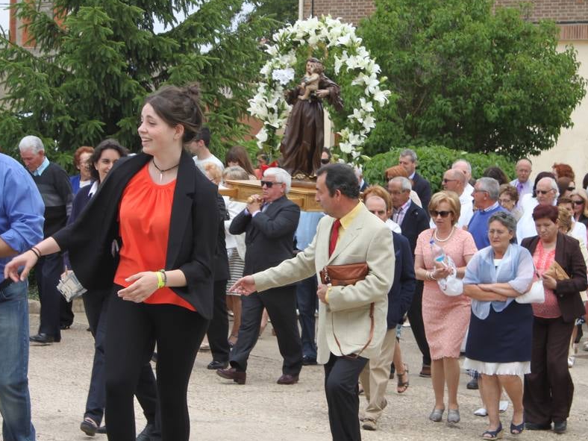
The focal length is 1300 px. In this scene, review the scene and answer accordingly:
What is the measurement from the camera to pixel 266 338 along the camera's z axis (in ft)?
49.9

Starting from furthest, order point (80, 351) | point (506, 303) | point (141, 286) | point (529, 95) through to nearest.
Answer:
point (529, 95) → point (80, 351) → point (506, 303) → point (141, 286)

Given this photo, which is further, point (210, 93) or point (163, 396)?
point (210, 93)

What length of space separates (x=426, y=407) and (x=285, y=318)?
1.56m

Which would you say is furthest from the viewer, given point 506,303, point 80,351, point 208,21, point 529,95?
point 529,95

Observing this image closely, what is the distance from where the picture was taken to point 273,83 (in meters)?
15.1

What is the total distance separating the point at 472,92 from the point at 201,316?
1761cm

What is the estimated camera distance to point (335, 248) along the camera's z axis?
7.91 m

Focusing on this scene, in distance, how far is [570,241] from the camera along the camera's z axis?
11011 millimetres

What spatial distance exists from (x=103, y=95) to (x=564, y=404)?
9983 millimetres

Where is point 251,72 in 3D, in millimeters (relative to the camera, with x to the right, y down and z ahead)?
(-665, -2304, 20108)

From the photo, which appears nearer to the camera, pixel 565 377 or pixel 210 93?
pixel 565 377

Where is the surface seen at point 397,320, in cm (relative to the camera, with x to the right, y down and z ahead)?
(89, 86, 1114)

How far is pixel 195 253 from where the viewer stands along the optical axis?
20.2 ft

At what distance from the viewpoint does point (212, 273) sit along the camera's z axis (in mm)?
6193

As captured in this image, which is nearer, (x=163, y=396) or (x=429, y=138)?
(x=163, y=396)

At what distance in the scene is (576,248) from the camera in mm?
10971

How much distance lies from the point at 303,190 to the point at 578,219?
11.1 ft

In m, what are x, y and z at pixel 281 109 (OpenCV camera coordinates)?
(-0.14, -1.30, 15.20)

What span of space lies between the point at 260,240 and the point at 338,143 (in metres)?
4.14

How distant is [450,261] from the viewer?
10.4m

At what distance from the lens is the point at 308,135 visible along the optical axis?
46.5 feet

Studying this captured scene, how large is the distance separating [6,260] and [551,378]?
5.40 metres
